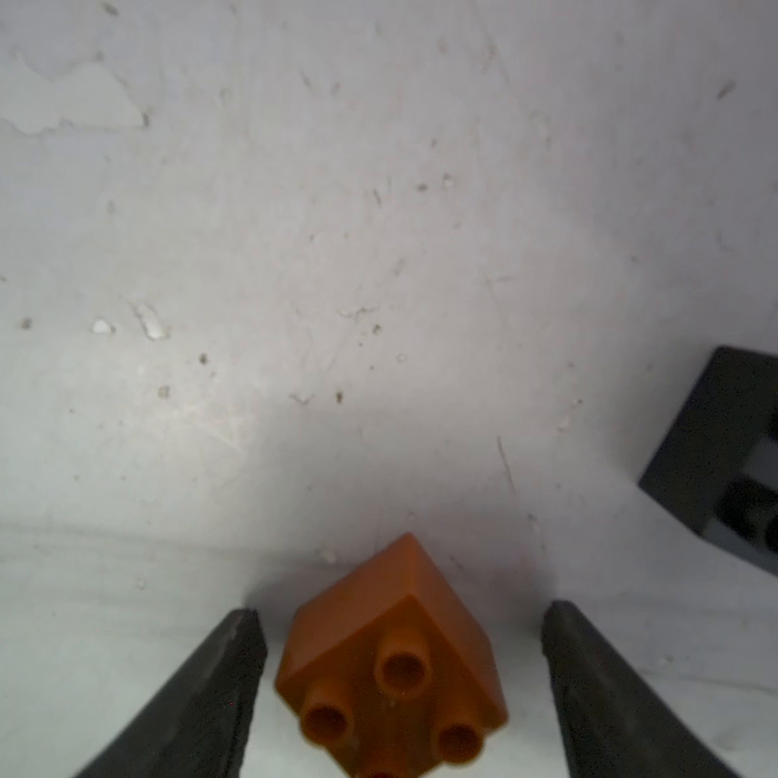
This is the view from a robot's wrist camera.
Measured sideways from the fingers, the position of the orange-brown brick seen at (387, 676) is 0.2 cm to the left.
